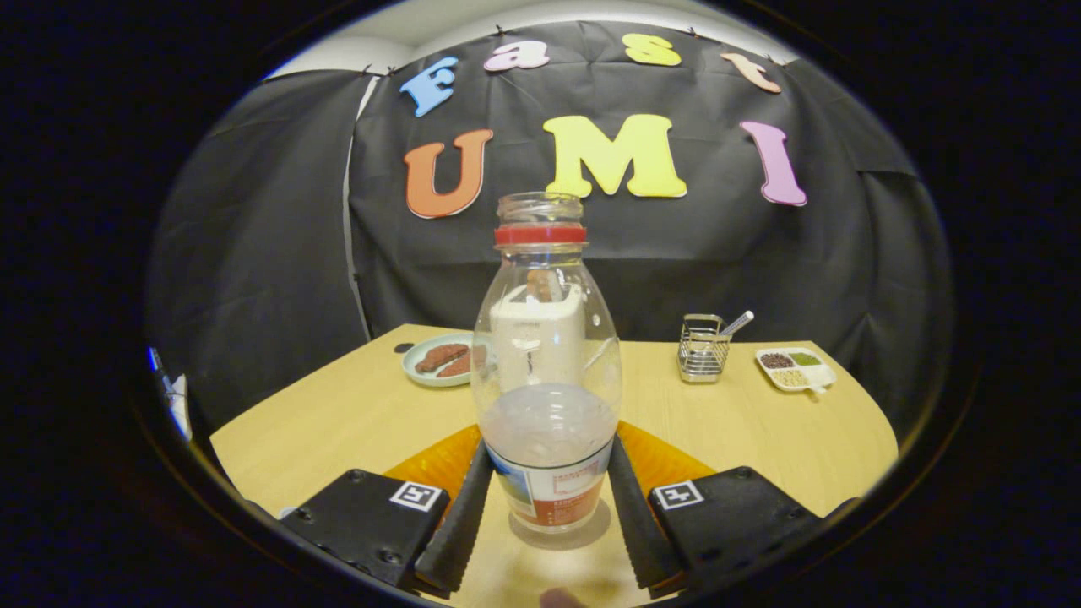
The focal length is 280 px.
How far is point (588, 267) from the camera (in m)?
0.629
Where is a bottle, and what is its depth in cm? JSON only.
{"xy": [545, 378], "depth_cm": 9.0}
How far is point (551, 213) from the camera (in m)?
0.088
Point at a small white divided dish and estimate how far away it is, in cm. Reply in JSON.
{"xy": [429, 378], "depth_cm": 42.9}
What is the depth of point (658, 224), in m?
0.562
